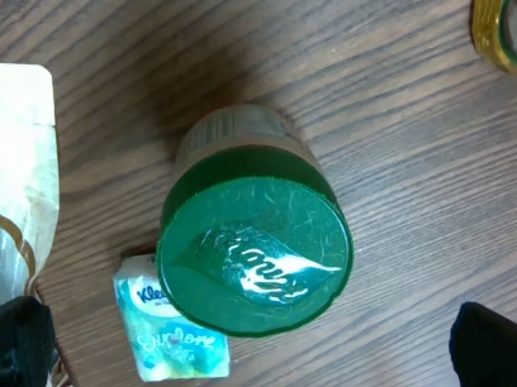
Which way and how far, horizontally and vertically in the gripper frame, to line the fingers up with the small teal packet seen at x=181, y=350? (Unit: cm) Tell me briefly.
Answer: Go 3.5 centimeters left and 11.5 centimeters down.
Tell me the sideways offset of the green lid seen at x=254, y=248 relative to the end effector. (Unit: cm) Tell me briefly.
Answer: Should be 0.3 centimeters right.
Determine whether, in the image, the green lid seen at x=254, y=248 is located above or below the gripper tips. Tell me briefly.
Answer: The green lid seen at x=254, y=248 appears above the gripper tips in the image.
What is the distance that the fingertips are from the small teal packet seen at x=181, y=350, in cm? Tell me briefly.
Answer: approx 15.0 centimeters
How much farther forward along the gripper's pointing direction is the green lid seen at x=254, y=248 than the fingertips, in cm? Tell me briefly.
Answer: 3.7 centimeters more.
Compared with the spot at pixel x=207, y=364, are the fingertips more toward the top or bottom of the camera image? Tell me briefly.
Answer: The fingertips are nearer the top of the camera image than the spot at pixel x=207, y=364.
